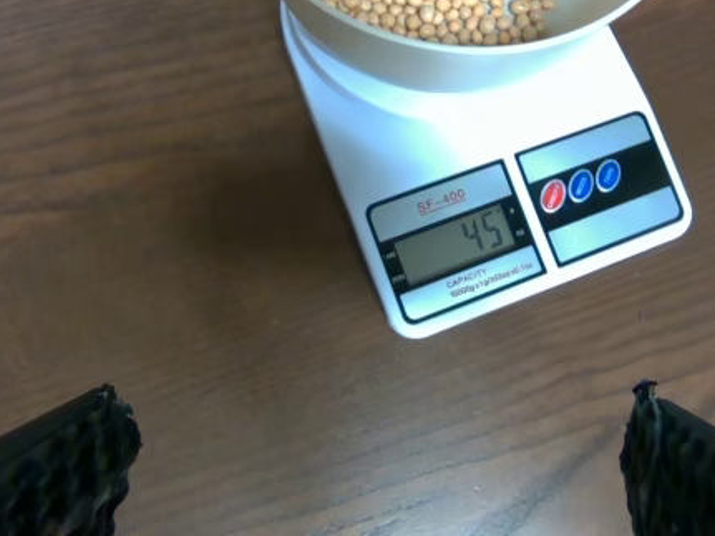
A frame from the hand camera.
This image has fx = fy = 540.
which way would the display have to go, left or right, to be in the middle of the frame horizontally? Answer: left
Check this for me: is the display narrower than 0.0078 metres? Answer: No
